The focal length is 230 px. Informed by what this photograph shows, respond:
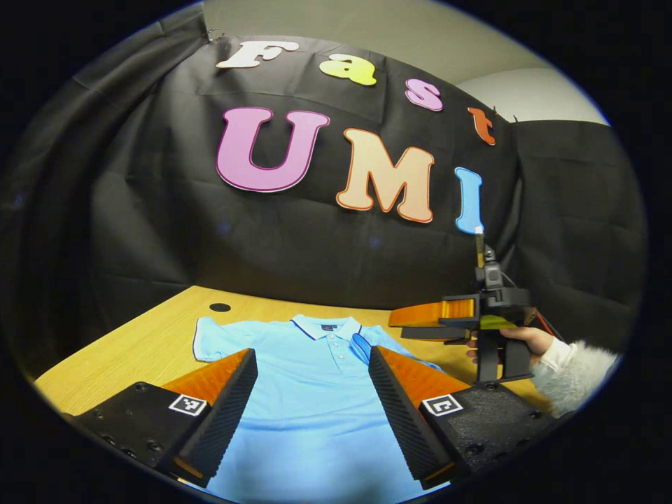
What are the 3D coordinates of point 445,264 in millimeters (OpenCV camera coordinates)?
(380, 48, 709)

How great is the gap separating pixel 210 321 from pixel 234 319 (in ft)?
0.237

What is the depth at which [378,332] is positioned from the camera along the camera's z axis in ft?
1.548

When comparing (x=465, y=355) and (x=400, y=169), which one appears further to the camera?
(x=400, y=169)

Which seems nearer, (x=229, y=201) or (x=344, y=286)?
(x=229, y=201)

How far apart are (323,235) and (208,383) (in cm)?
55.9

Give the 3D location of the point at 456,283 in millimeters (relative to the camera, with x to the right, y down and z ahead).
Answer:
(443, 127, 726)

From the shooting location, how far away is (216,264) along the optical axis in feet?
1.889

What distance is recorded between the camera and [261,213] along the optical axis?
584mm

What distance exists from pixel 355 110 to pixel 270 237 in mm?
550

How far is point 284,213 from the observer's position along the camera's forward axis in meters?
0.596

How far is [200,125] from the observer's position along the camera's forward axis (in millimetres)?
505

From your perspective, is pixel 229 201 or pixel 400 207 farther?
pixel 400 207

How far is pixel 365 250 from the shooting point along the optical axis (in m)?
0.653

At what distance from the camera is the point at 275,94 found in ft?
1.812

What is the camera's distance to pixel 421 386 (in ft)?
0.283

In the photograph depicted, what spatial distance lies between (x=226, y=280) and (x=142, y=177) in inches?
18.67

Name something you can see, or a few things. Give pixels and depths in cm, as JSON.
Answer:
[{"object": "collar", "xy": [325, 324], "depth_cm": 50.4}]
